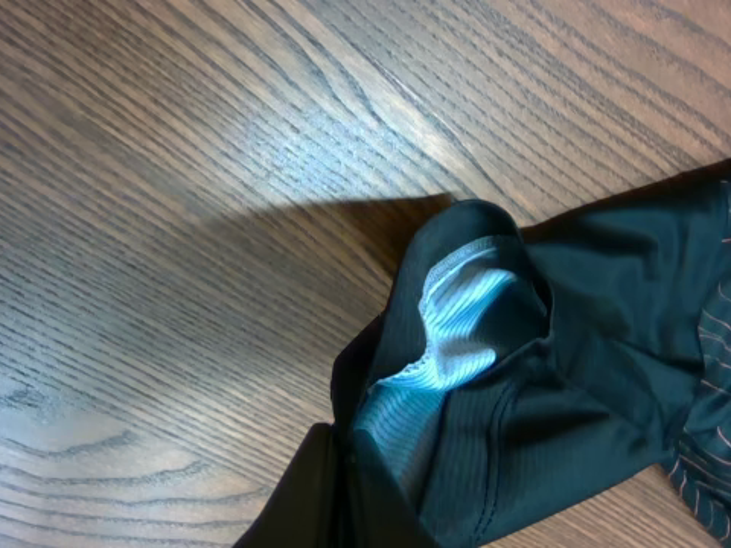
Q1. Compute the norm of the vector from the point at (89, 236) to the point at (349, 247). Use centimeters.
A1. 9.1

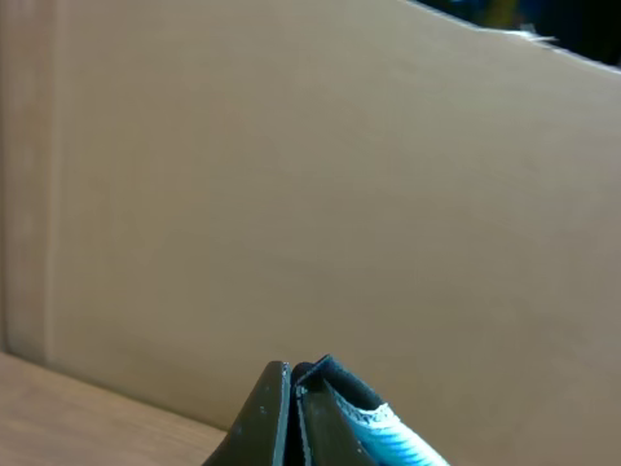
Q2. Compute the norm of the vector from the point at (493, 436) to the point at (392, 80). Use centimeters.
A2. 60.6

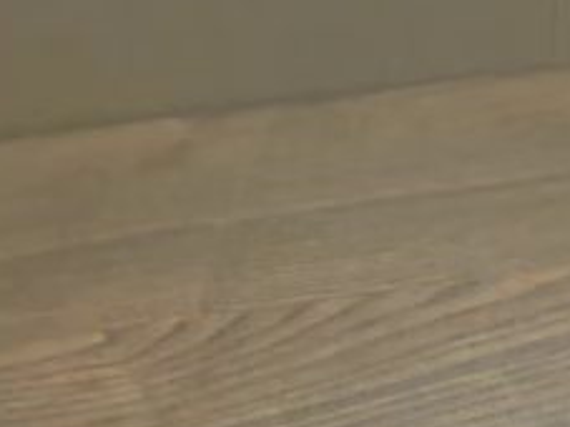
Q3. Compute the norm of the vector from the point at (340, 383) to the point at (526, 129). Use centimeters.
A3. 26.4

